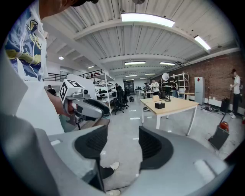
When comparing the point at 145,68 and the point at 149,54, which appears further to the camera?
the point at 145,68

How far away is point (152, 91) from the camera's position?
11.098 feet

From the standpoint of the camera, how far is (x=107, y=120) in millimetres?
1835

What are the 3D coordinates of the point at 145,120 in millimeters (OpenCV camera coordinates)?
(761, 733, 1782)

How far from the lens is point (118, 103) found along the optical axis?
2.55m

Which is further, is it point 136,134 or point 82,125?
point 82,125

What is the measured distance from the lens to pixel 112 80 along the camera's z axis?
3.80 metres

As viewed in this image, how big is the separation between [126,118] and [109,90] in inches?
99.02

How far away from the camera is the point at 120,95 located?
8.192 ft

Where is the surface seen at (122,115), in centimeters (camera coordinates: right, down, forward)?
(-1.6, 72.9, 230.1)

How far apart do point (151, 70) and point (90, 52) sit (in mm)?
5122

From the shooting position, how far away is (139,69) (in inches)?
175.55

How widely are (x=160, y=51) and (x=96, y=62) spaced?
3279 millimetres

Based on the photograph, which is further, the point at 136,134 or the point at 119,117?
the point at 119,117

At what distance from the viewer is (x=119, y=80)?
17.220ft

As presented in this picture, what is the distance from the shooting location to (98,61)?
2.64 m

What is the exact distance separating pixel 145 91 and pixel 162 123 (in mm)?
2429

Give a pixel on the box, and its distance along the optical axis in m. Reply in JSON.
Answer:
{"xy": [160, 105], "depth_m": 0.743}
